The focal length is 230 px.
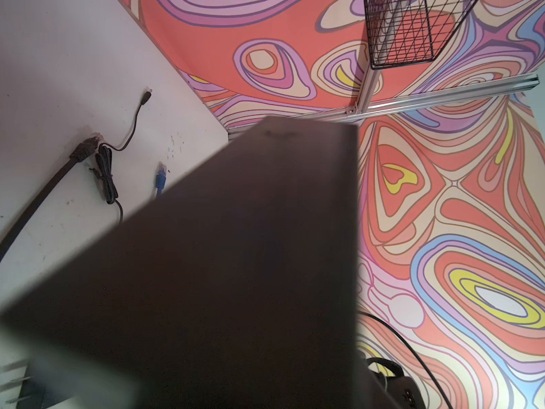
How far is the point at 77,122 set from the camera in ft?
0.879

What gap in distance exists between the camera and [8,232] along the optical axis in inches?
7.84

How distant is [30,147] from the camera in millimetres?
221

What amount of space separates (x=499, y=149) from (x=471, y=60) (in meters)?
0.255

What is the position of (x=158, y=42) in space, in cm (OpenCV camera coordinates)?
(-23.3, -31.1, 46.8)

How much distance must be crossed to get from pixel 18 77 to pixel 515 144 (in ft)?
3.430

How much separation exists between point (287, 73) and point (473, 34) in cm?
44.5

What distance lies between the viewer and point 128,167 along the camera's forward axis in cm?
33.5

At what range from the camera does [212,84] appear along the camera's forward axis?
600 mm

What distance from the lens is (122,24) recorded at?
0.354m

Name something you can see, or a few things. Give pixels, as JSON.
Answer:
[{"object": "thin coiled wire", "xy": [107, 177]}]

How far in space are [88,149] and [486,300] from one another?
2.978 feet

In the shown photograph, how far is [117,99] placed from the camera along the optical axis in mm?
329

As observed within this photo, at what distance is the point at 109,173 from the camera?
0.286 metres

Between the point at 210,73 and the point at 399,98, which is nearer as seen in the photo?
the point at 210,73

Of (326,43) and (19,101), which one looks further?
(326,43)

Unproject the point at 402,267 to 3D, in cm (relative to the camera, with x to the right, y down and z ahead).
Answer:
(37.9, 17.1, 65.9)
